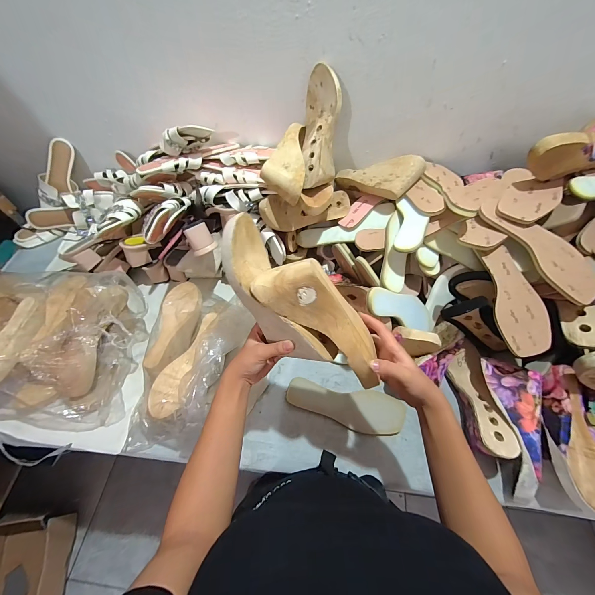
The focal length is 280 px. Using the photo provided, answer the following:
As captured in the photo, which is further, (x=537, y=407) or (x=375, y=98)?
(x=375, y=98)

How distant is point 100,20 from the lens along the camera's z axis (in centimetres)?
60.1

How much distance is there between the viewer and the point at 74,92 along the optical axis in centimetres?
68.4

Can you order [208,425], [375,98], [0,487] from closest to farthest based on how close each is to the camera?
[208,425] < [375,98] < [0,487]

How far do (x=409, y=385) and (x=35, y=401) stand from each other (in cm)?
66.3

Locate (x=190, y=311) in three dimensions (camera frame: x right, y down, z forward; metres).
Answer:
(-0.220, 0.029, 0.567)

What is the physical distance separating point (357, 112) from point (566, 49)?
0.37m

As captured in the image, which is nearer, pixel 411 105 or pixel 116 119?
pixel 411 105

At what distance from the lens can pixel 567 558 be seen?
103.5 cm

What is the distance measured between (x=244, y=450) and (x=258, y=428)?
0.04 meters

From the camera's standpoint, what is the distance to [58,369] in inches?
20.08

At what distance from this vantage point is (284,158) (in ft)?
1.81

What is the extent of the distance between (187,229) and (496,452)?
2.229 ft

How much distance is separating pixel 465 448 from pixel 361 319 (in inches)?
7.98

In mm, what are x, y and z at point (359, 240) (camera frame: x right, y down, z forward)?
(138, -126, 612)

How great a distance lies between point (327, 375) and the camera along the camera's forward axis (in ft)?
2.01

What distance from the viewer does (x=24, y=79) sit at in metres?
0.65

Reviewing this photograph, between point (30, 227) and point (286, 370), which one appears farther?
point (30, 227)

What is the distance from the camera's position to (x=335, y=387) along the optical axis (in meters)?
0.61

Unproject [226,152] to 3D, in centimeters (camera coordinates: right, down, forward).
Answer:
(-16.8, -34.3, 65.5)

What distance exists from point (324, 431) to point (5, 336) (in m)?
0.64

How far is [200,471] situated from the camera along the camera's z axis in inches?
13.56

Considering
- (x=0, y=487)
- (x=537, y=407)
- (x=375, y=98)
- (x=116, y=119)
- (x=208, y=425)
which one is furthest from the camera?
(x=0, y=487)
